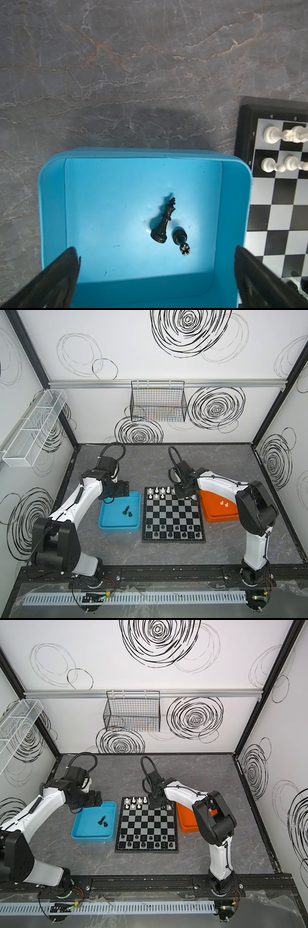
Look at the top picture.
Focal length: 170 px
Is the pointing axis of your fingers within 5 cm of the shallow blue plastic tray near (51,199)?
nope

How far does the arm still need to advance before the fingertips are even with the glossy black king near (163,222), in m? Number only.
0.08

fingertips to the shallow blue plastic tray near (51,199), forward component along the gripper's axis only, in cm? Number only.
6

